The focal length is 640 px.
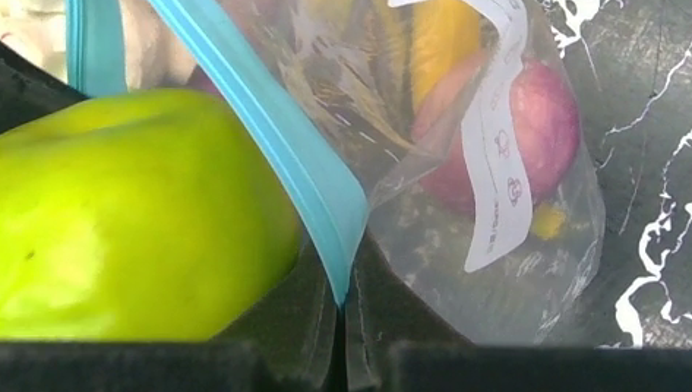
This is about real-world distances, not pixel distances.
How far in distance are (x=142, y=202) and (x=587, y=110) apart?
30.0cm

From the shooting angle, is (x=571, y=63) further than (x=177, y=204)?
Yes

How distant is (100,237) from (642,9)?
0.322 meters

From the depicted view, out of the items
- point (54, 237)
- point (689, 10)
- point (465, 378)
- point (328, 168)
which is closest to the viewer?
point (465, 378)

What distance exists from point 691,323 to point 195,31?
0.333 meters

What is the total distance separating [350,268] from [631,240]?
0.283m

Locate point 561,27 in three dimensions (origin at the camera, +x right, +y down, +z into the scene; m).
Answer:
(0.120, -0.094, 0.346)

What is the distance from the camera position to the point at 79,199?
10.0cm

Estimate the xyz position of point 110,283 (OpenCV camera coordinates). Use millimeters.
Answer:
(-36, 13, 99)

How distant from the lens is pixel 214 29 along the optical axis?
0.113 m

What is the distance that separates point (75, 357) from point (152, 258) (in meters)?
0.068

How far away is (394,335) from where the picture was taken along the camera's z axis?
0.280ft

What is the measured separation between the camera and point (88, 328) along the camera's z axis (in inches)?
3.88

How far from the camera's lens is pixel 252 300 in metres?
0.110

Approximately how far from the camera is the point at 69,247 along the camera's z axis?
0.322 feet

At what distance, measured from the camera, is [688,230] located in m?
0.339

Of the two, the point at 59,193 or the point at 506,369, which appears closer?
the point at 506,369

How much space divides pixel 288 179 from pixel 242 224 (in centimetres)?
1.1

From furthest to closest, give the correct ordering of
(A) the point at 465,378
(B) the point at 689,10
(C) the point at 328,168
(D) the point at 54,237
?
(B) the point at 689,10 → (C) the point at 328,168 → (D) the point at 54,237 → (A) the point at 465,378

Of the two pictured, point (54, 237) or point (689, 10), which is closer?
point (54, 237)

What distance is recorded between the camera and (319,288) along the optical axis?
0.104 m

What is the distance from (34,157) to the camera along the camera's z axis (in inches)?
4.14

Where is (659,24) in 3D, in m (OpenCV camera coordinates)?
(0.167, -0.091, 0.329)
